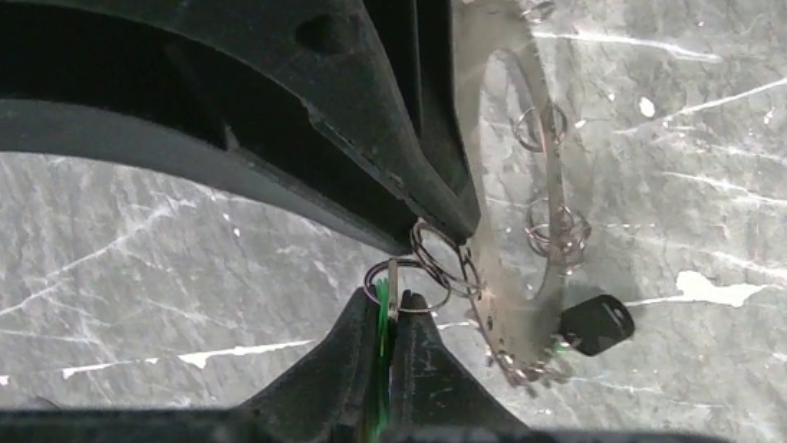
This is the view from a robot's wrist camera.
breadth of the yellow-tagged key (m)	Can't see any yellow-tagged key
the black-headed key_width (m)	0.032
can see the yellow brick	False
